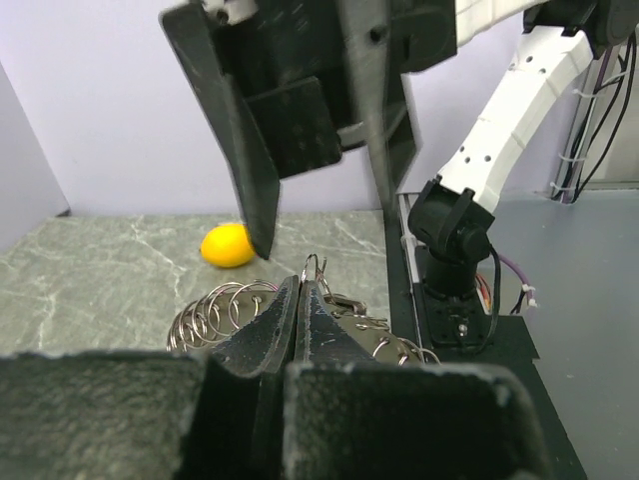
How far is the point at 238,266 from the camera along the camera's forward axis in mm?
619

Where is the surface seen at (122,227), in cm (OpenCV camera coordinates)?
(-38.1, -2.9, 75.7)

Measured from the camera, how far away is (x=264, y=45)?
0.193 metres

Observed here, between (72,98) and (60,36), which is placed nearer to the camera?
(60,36)

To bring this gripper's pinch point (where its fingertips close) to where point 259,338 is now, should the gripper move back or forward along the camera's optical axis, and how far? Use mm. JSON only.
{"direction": "back", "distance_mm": 60}

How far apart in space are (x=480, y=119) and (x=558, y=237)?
0.298 m

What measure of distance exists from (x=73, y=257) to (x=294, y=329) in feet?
2.360

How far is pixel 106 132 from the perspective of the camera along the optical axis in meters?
0.758

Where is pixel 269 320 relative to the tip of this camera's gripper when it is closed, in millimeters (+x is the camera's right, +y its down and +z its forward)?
(-7, 2, -48)

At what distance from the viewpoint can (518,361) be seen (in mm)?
421

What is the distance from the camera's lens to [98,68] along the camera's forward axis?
27.27 inches

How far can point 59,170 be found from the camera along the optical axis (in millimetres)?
815

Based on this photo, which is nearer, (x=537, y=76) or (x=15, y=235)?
(x=537, y=76)

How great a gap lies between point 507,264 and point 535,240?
9.5 cm

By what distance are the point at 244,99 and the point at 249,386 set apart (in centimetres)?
17.6

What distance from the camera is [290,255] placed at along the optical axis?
633 millimetres

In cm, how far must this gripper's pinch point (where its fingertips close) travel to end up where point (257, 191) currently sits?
5.3

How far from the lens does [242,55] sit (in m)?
0.196

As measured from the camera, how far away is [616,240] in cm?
59.2

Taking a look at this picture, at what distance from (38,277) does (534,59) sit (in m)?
0.766

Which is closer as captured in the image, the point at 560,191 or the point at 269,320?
the point at 269,320

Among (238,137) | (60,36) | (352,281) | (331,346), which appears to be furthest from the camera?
(60,36)

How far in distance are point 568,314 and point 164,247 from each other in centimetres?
62.0

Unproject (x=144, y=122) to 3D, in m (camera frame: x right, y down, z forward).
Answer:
(-0.331, -0.228, 0.739)

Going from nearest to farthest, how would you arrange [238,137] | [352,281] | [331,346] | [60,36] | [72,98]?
[331,346] < [238,137] < [352,281] < [60,36] < [72,98]

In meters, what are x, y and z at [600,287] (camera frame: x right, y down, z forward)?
(0.372, 0.059, 0.509)

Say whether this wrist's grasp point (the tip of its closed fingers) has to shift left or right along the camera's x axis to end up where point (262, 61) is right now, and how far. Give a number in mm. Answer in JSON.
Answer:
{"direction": "left", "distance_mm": 23}
